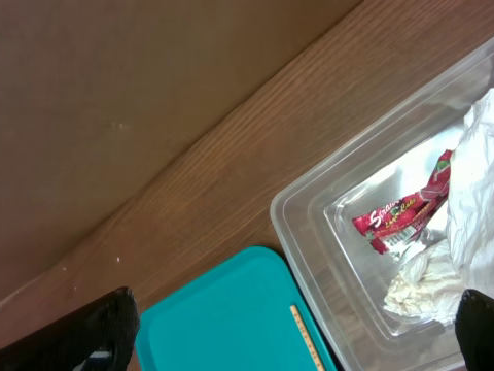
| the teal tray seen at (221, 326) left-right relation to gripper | left |
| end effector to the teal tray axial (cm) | 26.2 |
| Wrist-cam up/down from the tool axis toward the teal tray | down |
